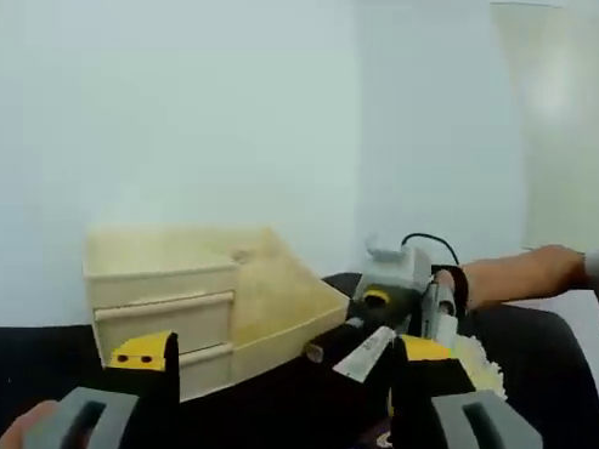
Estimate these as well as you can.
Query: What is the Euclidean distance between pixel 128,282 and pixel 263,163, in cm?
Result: 40.7 cm.
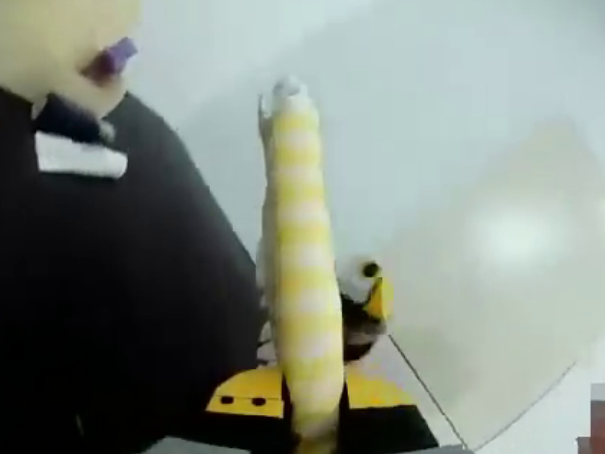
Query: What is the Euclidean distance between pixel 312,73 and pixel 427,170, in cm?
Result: 34.4 cm.
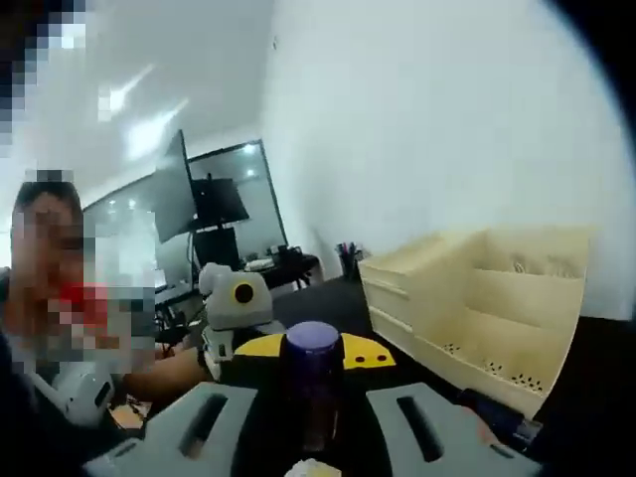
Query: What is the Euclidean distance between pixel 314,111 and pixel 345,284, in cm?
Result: 78.2 cm.
